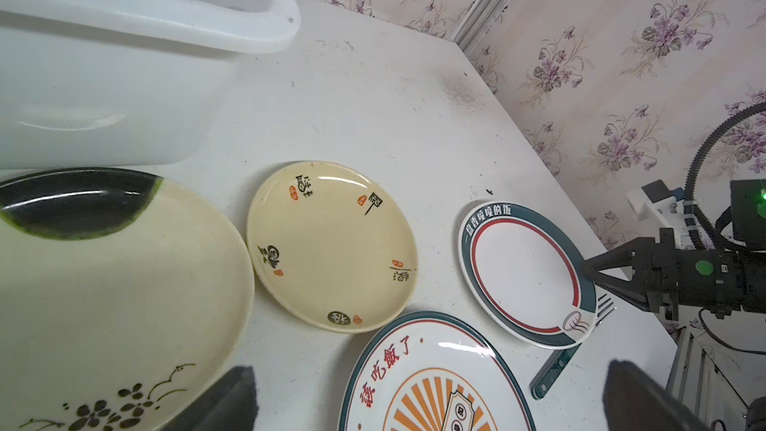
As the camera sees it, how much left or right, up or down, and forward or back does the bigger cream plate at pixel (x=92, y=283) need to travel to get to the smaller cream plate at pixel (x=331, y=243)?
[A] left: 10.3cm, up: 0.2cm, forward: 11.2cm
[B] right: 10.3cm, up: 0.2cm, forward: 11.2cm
[B]
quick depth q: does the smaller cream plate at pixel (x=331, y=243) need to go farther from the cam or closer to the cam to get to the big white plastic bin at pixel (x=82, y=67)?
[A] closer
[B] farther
[A]
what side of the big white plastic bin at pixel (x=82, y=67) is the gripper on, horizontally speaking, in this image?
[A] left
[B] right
[B]
